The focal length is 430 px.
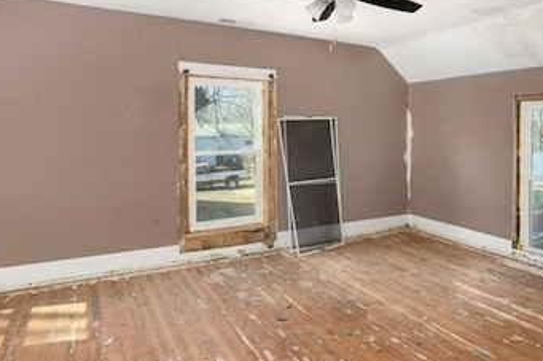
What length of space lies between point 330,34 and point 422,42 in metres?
1.08

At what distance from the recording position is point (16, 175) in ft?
13.4

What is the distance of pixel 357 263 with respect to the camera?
14.9 ft

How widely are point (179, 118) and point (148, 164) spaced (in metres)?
0.54

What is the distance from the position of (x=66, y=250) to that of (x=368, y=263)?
9.37 feet

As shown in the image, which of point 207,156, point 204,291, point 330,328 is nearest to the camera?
point 330,328

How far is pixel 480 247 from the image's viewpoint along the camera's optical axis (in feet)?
15.6

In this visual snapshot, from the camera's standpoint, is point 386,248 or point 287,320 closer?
point 287,320

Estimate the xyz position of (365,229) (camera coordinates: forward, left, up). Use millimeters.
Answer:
(5587, -1260, -638)

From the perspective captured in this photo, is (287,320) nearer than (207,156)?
Yes

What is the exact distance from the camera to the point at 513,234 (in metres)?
4.33

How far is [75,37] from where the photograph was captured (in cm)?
413

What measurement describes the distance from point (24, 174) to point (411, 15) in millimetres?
3716

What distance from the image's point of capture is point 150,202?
451cm

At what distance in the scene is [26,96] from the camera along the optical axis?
404cm

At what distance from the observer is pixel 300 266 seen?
4.51 metres

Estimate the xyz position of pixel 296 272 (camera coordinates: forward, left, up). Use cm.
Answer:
(433, -28, -90)

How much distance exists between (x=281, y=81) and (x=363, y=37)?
1.11 m

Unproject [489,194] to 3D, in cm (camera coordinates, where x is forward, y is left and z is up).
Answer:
(462, -250, -17)

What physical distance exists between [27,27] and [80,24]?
0.40 metres

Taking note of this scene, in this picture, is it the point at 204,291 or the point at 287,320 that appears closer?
the point at 287,320

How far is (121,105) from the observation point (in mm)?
4338

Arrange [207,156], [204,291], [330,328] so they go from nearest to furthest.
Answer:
1. [330,328]
2. [204,291]
3. [207,156]
